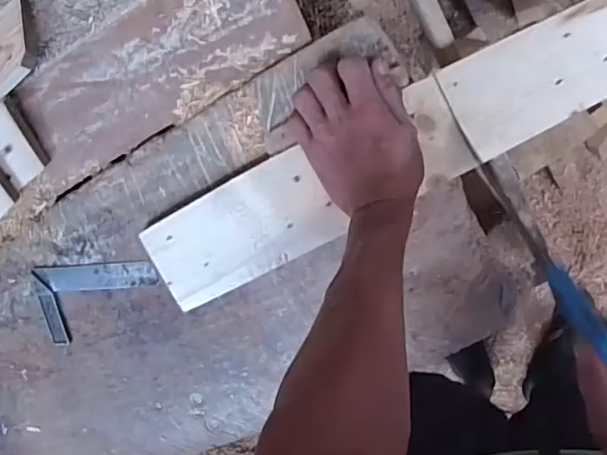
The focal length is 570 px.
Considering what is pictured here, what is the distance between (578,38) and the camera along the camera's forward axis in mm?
464

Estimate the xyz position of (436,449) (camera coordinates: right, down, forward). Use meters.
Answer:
(0.160, 0.310, 0.729)

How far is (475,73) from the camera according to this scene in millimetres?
491

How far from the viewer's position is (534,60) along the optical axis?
0.477 metres

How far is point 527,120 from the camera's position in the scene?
49.1 cm

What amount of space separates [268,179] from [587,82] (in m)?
0.320

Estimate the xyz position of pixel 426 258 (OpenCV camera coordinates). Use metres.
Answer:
(0.125, 0.033, 0.575)

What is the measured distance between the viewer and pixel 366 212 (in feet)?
1.601

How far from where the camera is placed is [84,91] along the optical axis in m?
0.606

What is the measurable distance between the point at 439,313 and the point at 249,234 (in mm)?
216

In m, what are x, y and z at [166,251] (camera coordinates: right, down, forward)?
(-0.149, 0.029, 0.597)

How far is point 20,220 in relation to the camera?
658 mm

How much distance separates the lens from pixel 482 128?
1.646 feet

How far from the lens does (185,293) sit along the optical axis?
0.605 metres

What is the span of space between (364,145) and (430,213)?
126mm
